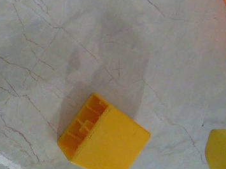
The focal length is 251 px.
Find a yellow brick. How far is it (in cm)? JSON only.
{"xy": [103, 145], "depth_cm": 11.7}
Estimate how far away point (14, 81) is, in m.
0.105
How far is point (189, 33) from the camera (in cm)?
14.9
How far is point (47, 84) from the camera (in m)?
0.112
